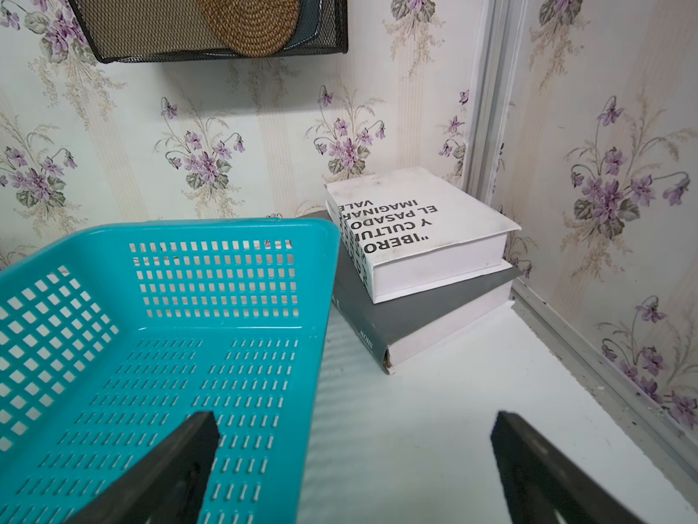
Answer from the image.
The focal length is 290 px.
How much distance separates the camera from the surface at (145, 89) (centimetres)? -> about 39.7 centimetres
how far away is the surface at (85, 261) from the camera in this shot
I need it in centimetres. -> about 27.9 centimetres
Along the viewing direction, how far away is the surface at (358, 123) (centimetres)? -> about 46.2 centimetres
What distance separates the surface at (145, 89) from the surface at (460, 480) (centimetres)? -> about 53.5 centimetres
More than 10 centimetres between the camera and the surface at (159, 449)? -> no
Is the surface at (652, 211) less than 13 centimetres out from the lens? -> no
